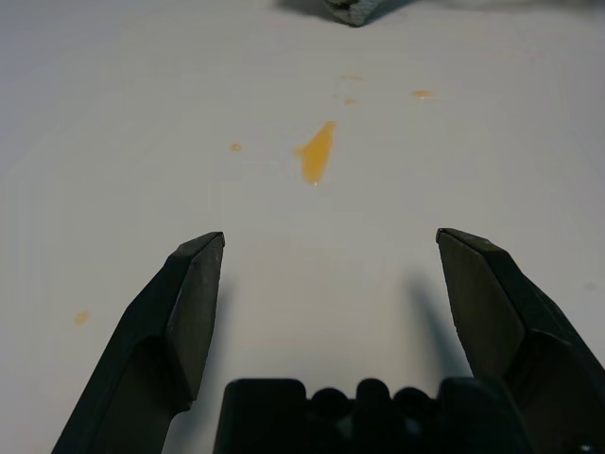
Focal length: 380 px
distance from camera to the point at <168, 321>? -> 0.080 meters
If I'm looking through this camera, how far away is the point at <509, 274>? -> 0.092 meters
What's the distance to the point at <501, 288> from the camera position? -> 0.088 meters
